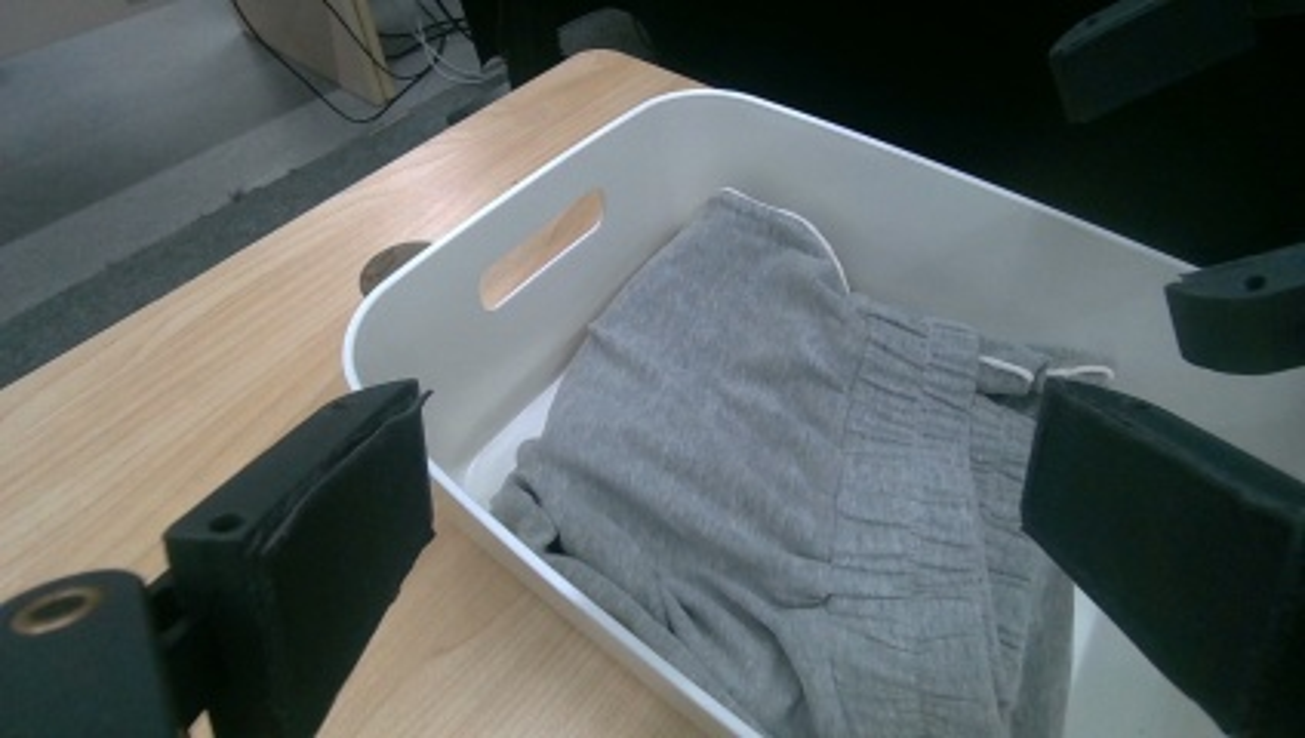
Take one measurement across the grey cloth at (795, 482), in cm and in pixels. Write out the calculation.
Physical size ≈ 20.0 cm
Edge pixels: (574, 362), (1069, 631)
Apparent size = √((1069 - 574)² + (631 - 362)²) = 563 px
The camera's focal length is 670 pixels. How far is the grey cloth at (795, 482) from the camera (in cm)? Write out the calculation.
Depth = focal length × physical size / apparent size = 670 × 20.0 / 563 = 23.8 cm
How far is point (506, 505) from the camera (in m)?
0.233
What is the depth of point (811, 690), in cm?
18.9
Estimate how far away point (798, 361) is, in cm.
25.0
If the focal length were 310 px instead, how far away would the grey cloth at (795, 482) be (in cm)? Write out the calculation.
Depth = focal length × physical size / apparent size = 310 × 20.0 / 563 = 11.0 cm
